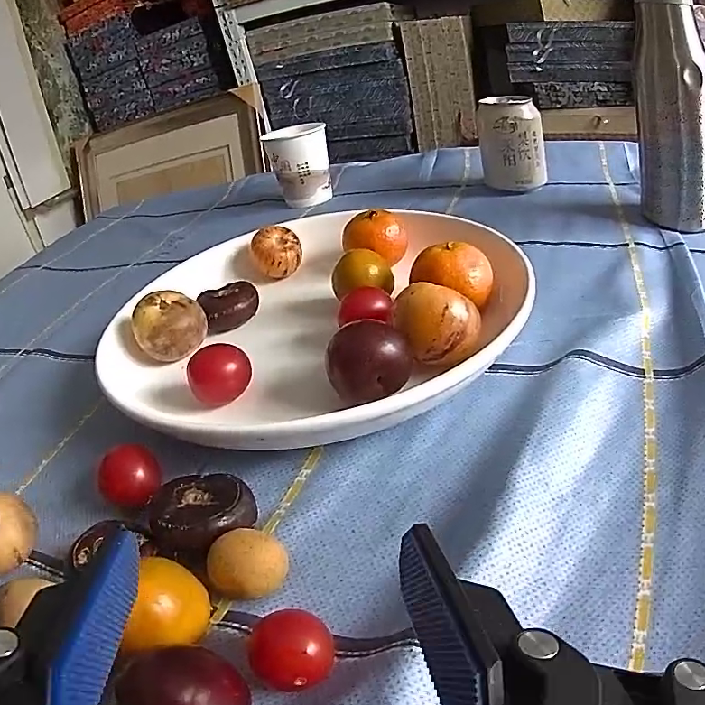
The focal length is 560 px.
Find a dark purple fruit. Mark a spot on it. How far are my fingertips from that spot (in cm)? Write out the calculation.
Where the fingertips would meet: at (276, 548), depth ≈ 12.9 cm
Dark purple fruit: at (370, 360), depth ≈ 24.0 cm
Forward = object depth - fingertip depth = 24.0 - 12.9 = 11.1 cm
Right of the fingertips ≈ 4.2 cm
Down from the fingertips ≈ -5.2 cm
Distance = √(forward² + right² + down²) = √(11.1² + 4.2² + (-5.2)²) = 13.0 cm
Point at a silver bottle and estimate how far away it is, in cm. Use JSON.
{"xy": [676, 103], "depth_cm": 29.1}
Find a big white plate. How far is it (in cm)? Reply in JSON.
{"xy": [280, 336], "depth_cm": 33.5}
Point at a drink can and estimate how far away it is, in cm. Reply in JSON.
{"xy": [511, 127], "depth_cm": 43.2}
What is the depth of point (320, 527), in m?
0.218
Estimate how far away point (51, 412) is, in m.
0.353
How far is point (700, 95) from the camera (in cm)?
27.4
